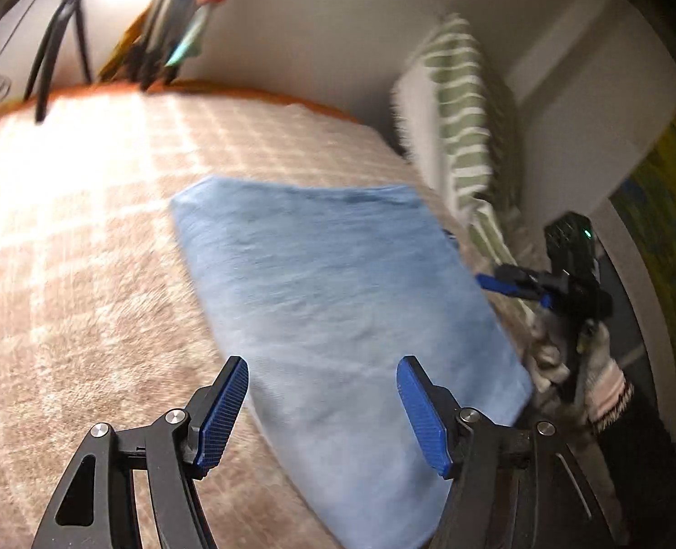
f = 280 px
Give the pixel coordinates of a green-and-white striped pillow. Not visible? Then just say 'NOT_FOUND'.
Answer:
[463, 122]
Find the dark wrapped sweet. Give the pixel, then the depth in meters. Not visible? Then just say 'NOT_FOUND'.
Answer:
NOT_FOUND
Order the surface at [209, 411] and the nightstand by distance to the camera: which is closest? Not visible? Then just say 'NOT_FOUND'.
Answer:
NOT_FOUND
